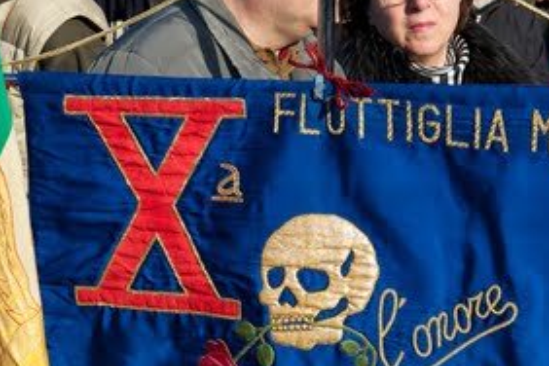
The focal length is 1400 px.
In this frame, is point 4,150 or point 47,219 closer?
point 4,150

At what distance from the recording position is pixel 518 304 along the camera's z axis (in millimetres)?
2437

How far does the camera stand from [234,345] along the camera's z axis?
8.36 ft

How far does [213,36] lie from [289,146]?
14.7 inches

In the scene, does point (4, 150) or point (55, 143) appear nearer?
point (4, 150)

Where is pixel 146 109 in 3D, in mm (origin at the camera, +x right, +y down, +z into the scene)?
(-237, -136, 2600)

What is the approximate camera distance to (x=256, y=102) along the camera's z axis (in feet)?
8.35

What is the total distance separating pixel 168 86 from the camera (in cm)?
259

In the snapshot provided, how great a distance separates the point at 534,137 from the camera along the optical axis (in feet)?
7.98

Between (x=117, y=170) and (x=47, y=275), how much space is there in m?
0.25

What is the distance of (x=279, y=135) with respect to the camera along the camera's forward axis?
253 cm

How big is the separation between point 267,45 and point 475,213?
66 centimetres

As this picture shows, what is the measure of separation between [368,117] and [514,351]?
0.48m

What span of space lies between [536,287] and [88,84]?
35.6 inches

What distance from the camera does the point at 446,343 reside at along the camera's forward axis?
8.12 ft

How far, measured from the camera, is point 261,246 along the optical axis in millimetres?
2516

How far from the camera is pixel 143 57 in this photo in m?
2.74

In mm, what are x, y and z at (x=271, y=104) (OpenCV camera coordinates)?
(-6, -142, 2539)

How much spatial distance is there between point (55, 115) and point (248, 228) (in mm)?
453

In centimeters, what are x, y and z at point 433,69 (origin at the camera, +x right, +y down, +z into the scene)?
(41, -29, 366)
